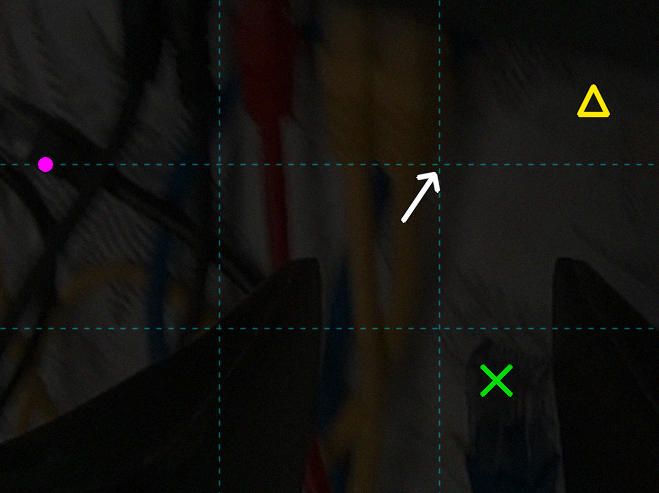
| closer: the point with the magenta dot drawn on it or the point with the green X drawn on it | point with the green X drawn on it |
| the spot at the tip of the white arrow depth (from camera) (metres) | 0.208 |
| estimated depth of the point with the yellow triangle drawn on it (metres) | 0.179 |
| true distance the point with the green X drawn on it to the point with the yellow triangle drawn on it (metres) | 0.069 |
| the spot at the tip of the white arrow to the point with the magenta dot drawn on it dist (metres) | 0.120 |
